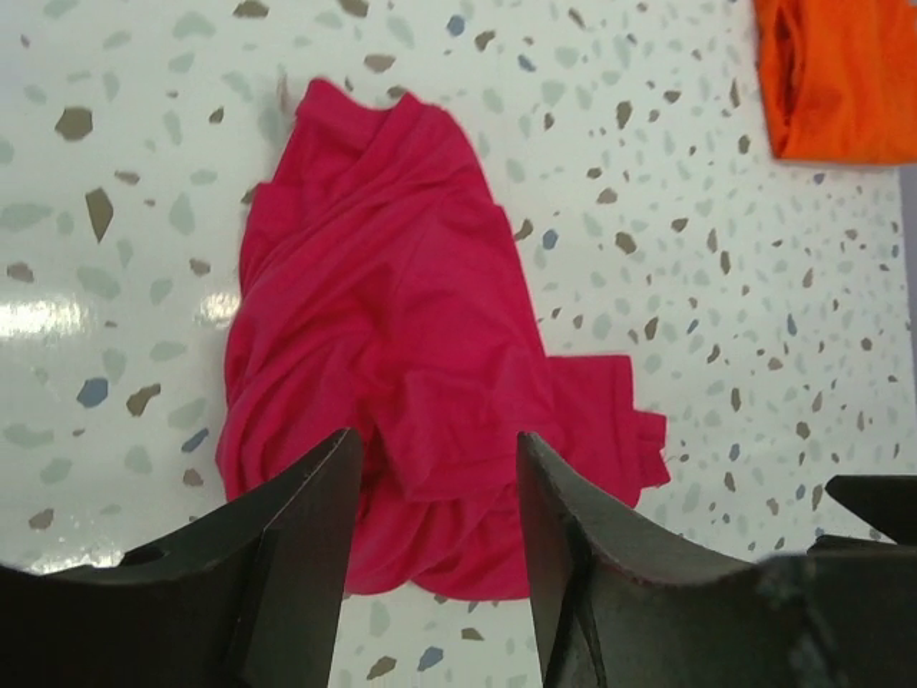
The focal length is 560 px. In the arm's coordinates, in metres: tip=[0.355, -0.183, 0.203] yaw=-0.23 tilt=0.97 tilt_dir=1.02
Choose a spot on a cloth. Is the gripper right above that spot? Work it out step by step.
Cloth: pixel (383, 323)
Where the gripper would land: (332, 413)
Gap right in the image ≈ 0.033 m
Gap up in the image ≈ 0.047 m
Image right, in the arm's axes = (cos(yaw), sin(yaw)) = (cos(-0.23), sin(-0.23)) = (0.974, -0.228)
Image up, in the arm's axes = (-sin(yaw), cos(yaw)) = (0.228, 0.974)
Move = gap right × image right + gap up × image up = 0.033 × (0.974, -0.228) + 0.047 × (0.228, 0.974) = (0.043, 0.038) m
Target = tip + move = (0.355, -0.183) + (0.043, 0.038) = (0.398, -0.145) m
Distance to move = √(0.043² + 0.038²) = 0.057 m
Lined up (within 0.02 m)? 0.057 ≥ 0.02, so no
